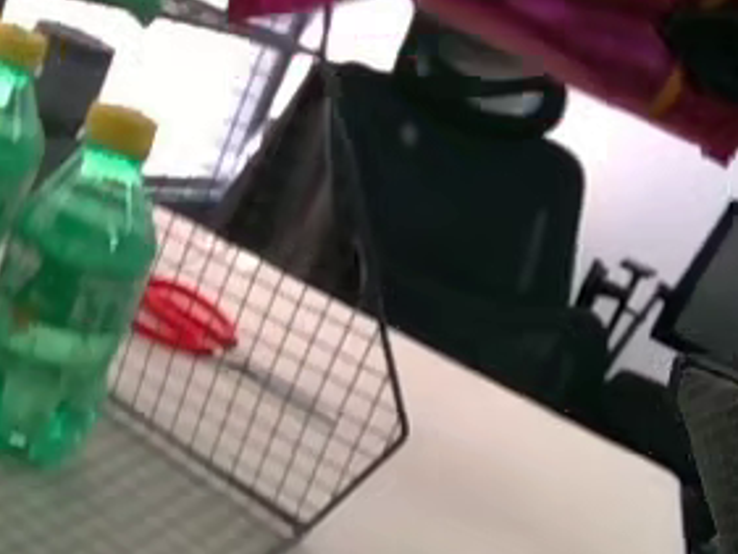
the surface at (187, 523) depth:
17.7 inches
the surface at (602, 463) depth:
30.7 inches
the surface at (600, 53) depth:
13.1 inches
